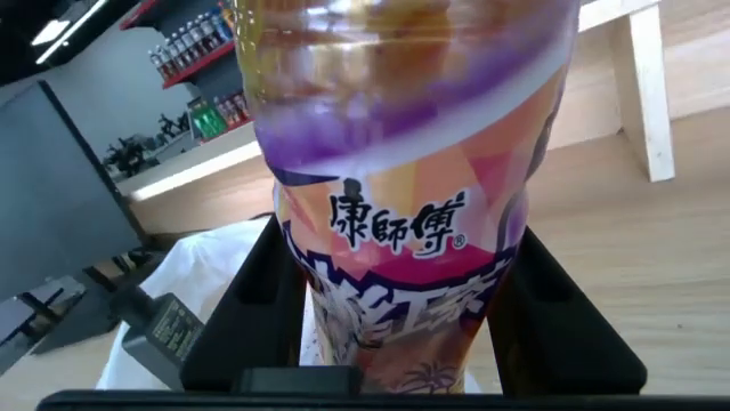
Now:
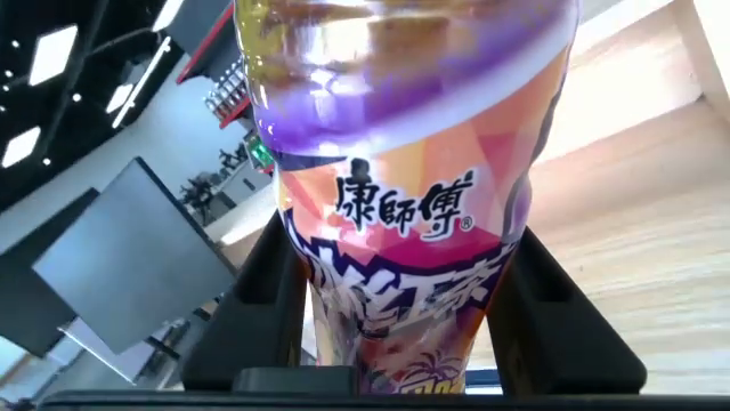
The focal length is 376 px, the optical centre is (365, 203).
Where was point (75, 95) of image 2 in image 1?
out of view
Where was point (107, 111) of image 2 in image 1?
[33, 44]
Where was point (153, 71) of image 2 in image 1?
[97, 12]
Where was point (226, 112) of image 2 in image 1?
[172, 72]
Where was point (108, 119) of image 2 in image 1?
[33, 53]
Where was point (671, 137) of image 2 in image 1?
[591, 162]
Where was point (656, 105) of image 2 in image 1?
[583, 131]
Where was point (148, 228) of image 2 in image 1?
[46, 170]
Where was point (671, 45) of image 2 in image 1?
[604, 75]
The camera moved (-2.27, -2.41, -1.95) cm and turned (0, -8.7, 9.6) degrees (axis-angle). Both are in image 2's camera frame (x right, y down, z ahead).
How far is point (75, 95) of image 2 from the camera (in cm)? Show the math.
Match in image 1: out of view, so can't triangulate
Estimated depth ≈ 356.7 cm
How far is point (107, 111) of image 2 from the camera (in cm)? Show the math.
Match in image 1: (33, 44)
Lens distortion: small
With the camera's turn undone = (33, 44) rotated by (0, 8.7, -9.6) degrees = (105, 109)
Parallax in x = 105 − 107 = -2 px, too small to triangulate
Estimated depth ≈ 402.0 cm
